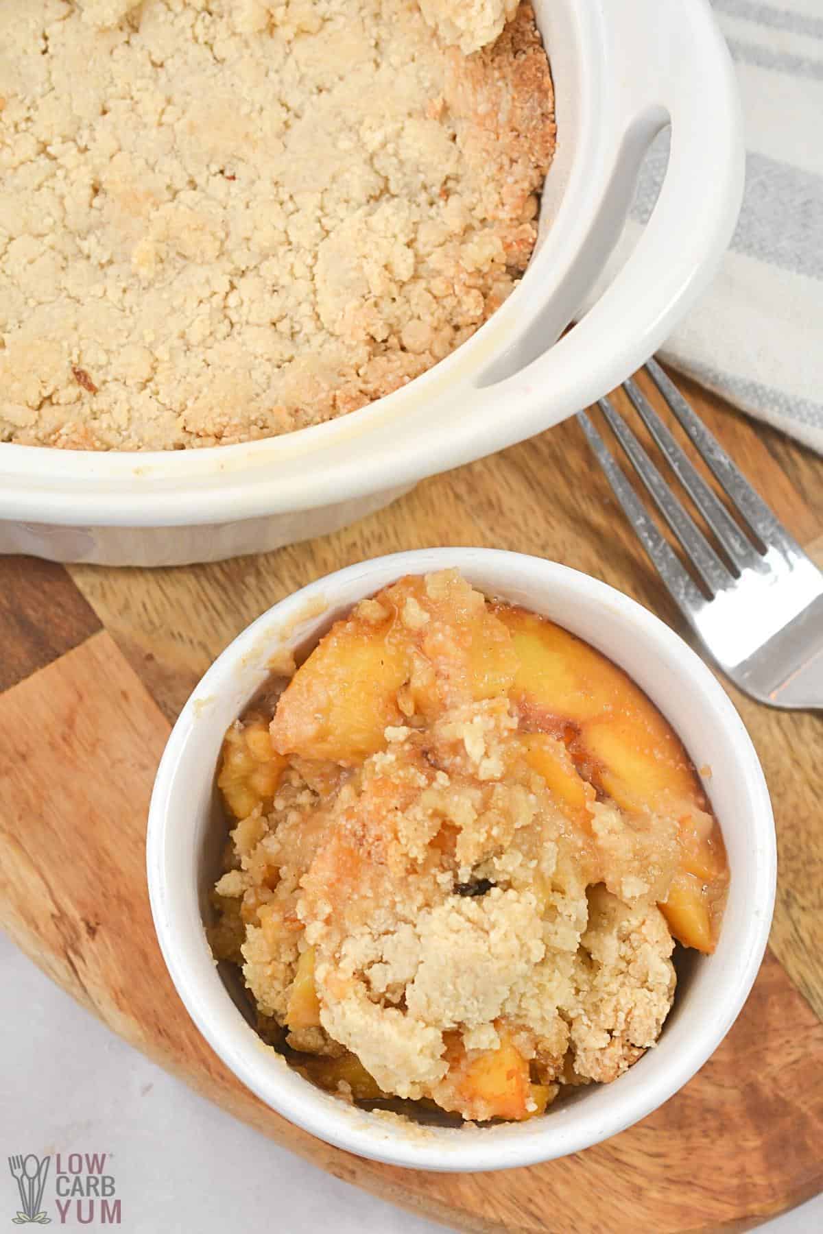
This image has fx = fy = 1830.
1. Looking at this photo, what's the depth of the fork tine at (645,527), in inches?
12.7 inches
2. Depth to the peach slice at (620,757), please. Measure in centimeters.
28.2 centimeters
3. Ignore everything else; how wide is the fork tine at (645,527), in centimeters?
0.4 centimeters
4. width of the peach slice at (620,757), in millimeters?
20 millimeters
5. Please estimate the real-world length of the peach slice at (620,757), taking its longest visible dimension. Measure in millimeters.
62 millimeters
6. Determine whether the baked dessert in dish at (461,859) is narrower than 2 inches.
nope
